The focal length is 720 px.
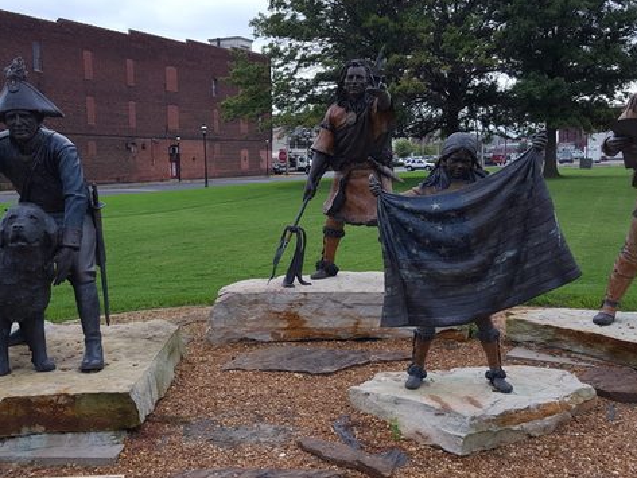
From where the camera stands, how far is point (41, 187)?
5.03 m

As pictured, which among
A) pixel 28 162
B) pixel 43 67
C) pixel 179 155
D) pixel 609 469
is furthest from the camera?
pixel 179 155

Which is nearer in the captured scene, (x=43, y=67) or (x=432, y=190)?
(x=432, y=190)

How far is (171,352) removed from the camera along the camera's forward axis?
588cm

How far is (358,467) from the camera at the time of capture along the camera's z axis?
4103 millimetres

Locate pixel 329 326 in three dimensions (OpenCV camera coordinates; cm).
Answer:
(10, 85, 699)

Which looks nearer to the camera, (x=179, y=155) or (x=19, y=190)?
(x=19, y=190)

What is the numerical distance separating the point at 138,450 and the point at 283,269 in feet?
22.0

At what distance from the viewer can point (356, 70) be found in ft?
22.9

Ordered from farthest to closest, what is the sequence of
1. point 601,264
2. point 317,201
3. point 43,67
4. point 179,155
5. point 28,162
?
point 179,155 → point 43,67 → point 317,201 → point 601,264 → point 28,162

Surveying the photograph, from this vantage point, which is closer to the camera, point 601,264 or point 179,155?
point 601,264

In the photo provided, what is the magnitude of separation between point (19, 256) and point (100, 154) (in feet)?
134

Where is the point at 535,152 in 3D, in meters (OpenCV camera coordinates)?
(1.42, -0.56, 4.79)

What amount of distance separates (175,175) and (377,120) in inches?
1727

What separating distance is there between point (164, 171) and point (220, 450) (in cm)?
4549

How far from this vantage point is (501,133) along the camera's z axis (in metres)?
32.9

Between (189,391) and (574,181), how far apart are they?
3013cm

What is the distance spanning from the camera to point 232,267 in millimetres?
11769

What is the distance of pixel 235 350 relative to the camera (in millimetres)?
6800

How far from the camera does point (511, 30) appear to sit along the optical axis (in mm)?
29504

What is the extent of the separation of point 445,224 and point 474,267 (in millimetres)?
338

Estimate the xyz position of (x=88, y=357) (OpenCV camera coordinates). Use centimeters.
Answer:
(-159, 82, 492)

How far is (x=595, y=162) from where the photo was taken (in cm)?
7120
